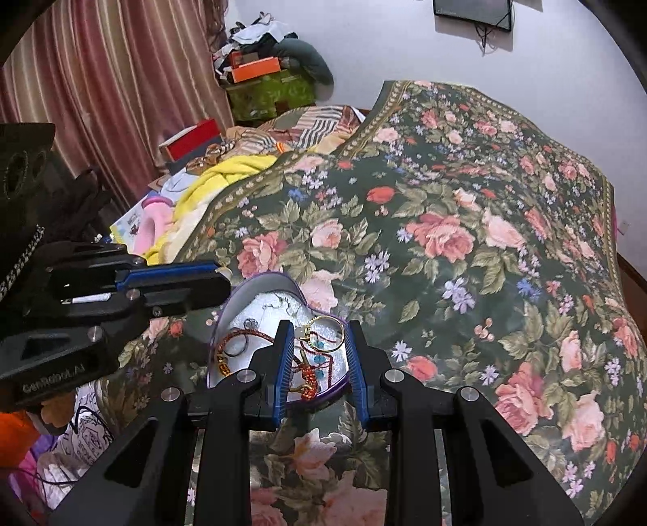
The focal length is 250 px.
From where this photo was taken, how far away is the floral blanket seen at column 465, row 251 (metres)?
About 0.186 metres
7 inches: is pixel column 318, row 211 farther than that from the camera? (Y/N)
Y
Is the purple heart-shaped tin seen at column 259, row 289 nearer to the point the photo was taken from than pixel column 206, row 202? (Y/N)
Y
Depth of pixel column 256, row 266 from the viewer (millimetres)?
About 227 millimetres
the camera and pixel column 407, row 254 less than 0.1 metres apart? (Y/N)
N
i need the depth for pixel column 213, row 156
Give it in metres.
About 0.741 metres
